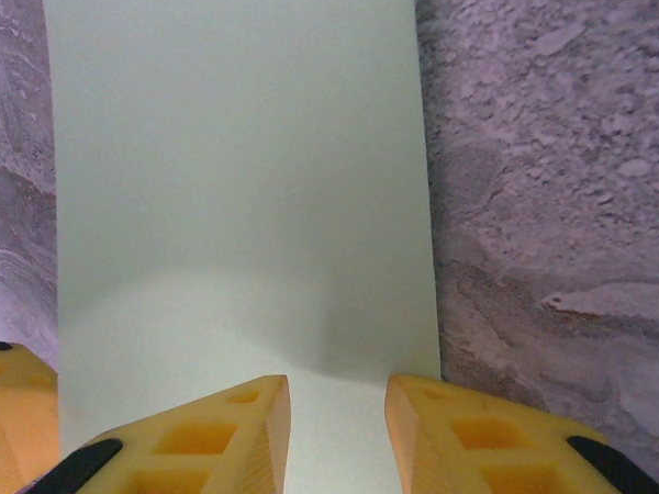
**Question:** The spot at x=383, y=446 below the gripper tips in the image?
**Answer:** Yes.

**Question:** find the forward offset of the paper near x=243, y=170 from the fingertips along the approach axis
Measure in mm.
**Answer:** 18 mm.

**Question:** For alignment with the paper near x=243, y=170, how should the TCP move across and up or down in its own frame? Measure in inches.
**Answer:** 0.8 in left, then 1.8 in up.

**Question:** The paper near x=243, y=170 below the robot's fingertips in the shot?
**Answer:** No.

